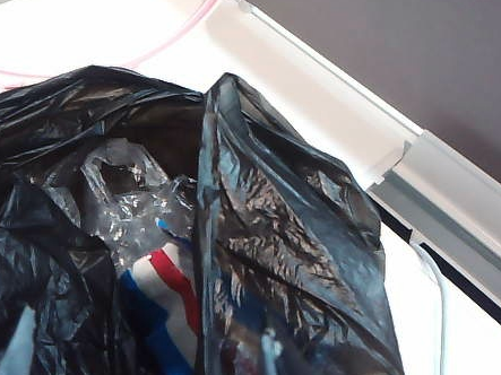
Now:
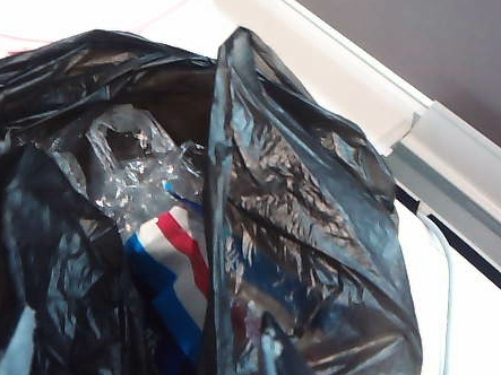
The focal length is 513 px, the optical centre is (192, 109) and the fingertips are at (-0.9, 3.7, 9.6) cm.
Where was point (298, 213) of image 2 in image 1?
[284, 254]
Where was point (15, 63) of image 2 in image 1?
[12, 99]
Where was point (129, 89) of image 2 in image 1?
[124, 124]
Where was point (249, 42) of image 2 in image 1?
[235, 86]
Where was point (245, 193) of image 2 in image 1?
[233, 235]
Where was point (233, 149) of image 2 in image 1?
[221, 192]
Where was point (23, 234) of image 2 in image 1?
[12, 278]
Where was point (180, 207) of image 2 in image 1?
[172, 243]
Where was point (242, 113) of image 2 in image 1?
[229, 157]
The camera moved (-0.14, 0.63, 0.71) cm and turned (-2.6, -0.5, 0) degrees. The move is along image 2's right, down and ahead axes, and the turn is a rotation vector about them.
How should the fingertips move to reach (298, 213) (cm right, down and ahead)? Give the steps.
In image 1: (284, 254)
Lens distortion: small
With the camera's turn undone = (284, 254) rotated by (2.6, 0.5, 0) degrees = (288, 229)
Shift in y = 229 − 213 = 16 px
Pixels from centre = 229 − 109 = 120 px
Depth = (focal length × move down − pixels from centre × move ahead) / shift = (513 × 0.63 − 120 × 0.71) / 16 = (323.19 − 85.2) / 16 = 237.99 / 16 = 14.9 cm
Right of the camera = (x − centre x) × depth / focal length = (298 − 192) × 14.9 / 513 = 3.1 cm
Down from the camera = (y − centre y) × depth / focal length = (213 − 109) × 14.9 / 513 = 3.0 cm
Offset = (right, down, depth) − fingertips = (3.1, 3.0, 14.9) − (-0.9, 3.7, 9.6) = (4.0, -0.7, 5.3) cm
Would the fingertips close on that exact spot? no
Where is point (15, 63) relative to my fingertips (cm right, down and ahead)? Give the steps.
In image 1: (12, 99)
Lens distortion: small
With the camera's turn undone = (12, 99) rotated by (2.6, 0.5, 0) degrees = (17, 76)
Shift in y = 76 − 63 = 13 px
Pixels from centre = 76 − 109 = -33 px
Depth = (focal length × move down − pixels from centre × move ahead) / shift = (513 × 0.63 − (-33) × 0.71) / 13 = (323.19 − (-23.43)) / 13 = 346.62 / 13 = 26.7 cm
Right of the camera = (x − centre x) × depth / focal length = (15 − 192) × 26.7 / 513 = -9.2 cm
Down from the camera = (y − centre y) × depth / focal length = (63 − 109) × 26.7 / 513 = -2.4 cm
Offset = (right, down, depth) − fingertips = (-9.2, -2.4, 26.7) − (-0.9, 3.7, 9.6) = (-8.3, -6.1, 17.1) cm
Would the fingertips close on that exact spot? no
